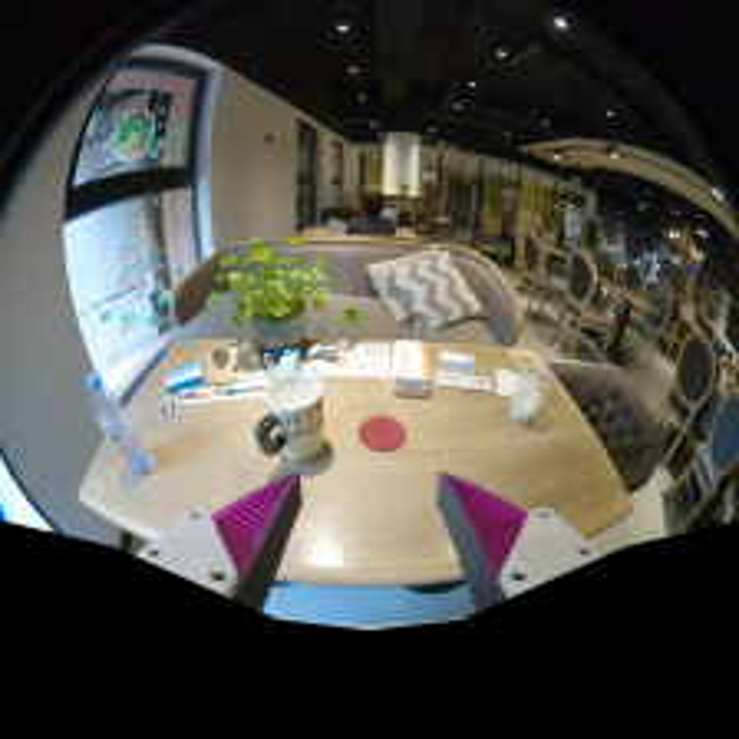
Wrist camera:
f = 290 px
Is pixel (331, 480) more distant from the camera than 200 mm? (yes/no)
Answer: yes
So how far away from us is the mug near (291, 417) in this picture? [mm] Digits only.
Answer: 402
Going by depth from the camera, is the potted green plant near (275, 291) the nearer one relative to the wooden table near (397, 496)? (yes/no)
Answer: no
Work out how far the patterned cushion near (423, 288) is from the camera's viewpoint. [mm] Digits only.
Answer: 1386
